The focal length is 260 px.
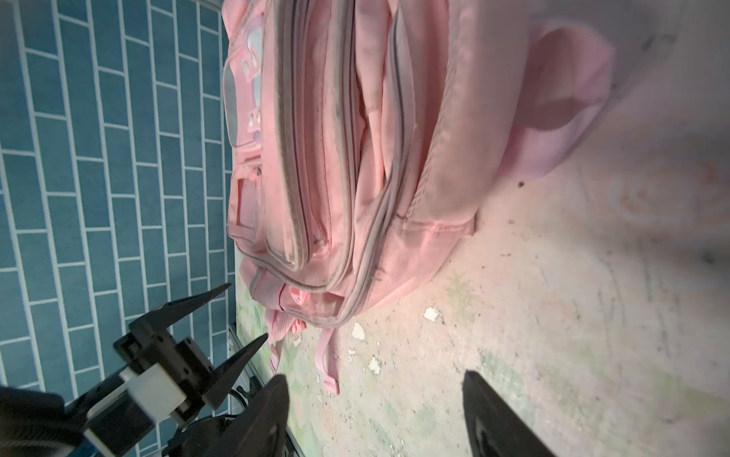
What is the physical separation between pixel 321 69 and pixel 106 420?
10.23 inches

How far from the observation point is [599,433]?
0.420 feet

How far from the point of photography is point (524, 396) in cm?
15.4

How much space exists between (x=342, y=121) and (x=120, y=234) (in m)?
0.640

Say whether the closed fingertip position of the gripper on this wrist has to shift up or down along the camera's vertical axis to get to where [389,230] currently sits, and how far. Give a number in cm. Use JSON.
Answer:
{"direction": "up", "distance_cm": 5.5}

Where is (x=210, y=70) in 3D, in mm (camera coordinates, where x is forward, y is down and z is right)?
(589, -363, -370)

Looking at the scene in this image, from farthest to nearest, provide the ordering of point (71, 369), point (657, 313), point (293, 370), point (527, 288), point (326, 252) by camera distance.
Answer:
point (71, 369)
point (293, 370)
point (326, 252)
point (527, 288)
point (657, 313)

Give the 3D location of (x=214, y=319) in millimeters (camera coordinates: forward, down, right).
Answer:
(693, 203, -425)

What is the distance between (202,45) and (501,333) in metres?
0.766

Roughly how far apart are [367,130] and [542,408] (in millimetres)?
184

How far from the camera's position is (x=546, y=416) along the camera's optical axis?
145 millimetres

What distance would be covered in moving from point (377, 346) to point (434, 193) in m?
0.172

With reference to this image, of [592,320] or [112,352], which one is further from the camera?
[112,352]

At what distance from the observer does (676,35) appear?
0.102m

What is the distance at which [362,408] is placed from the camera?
0.276m

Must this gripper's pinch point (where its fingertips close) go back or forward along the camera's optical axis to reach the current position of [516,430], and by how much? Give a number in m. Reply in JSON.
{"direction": "back", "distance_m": 0.028}

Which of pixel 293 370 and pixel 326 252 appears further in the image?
pixel 293 370

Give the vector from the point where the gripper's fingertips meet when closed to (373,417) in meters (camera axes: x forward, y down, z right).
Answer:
(0.167, 0.119, 0.003)

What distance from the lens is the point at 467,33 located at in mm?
106

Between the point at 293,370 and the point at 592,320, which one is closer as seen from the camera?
the point at 592,320

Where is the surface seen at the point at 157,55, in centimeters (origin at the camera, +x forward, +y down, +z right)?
(52.7, -35.3, -43.9)

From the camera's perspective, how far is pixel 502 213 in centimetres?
15.6

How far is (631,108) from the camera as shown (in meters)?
0.113

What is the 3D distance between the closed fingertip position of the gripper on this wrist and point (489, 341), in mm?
107

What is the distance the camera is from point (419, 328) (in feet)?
0.689

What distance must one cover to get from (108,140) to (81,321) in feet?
1.141

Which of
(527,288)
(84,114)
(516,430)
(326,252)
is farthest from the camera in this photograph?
(84,114)
